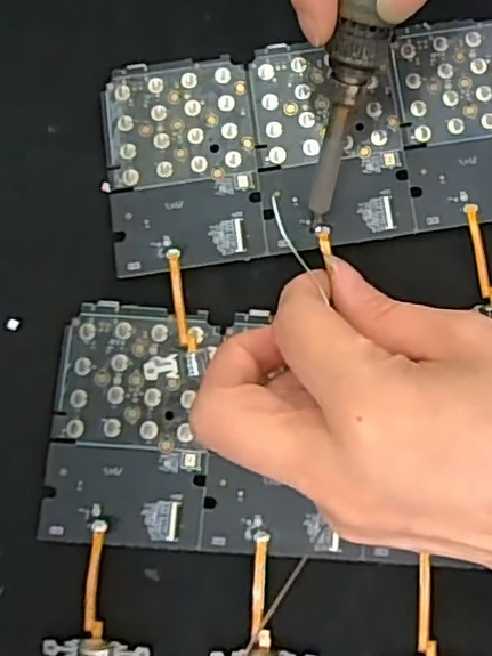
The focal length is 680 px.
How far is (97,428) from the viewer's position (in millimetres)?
262

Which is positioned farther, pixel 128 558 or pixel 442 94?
pixel 128 558

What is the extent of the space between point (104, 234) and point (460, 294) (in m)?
0.14

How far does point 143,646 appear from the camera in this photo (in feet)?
0.87

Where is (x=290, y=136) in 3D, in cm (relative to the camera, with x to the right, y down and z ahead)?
(1.6, -7.3, 24.8)

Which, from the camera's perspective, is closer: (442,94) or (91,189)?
(442,94)

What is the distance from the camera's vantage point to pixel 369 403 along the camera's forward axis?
176 mm

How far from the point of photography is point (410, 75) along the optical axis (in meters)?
0.24

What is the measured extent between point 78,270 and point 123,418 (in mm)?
56

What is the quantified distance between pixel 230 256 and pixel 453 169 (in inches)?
3.53

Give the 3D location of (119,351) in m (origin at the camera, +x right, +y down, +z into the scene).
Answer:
(-0.044, 0.006, 0.261)

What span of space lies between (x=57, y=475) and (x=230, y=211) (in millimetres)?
109

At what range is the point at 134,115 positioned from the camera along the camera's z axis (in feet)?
0.84

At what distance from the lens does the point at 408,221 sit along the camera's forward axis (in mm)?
244

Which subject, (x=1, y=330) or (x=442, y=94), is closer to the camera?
(x=442, y=94)

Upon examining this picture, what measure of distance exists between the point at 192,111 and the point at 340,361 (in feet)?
0.41

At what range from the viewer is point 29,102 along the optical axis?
26.7 cm

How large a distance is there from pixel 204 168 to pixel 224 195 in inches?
0.51

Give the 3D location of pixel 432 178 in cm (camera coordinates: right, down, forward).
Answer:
(6.9, -5.6, 24.2)

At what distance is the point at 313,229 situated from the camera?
9.73 inches

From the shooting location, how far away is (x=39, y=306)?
26.8 centimetres
